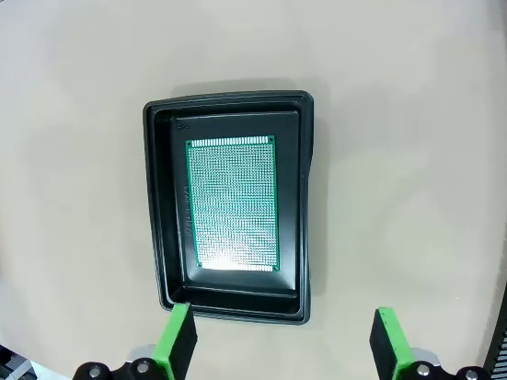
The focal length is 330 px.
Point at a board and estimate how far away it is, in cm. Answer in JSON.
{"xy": [231, 204], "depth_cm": 28.8}
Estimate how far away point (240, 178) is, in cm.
28.0
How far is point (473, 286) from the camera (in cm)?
26.9
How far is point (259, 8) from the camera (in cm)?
23.9
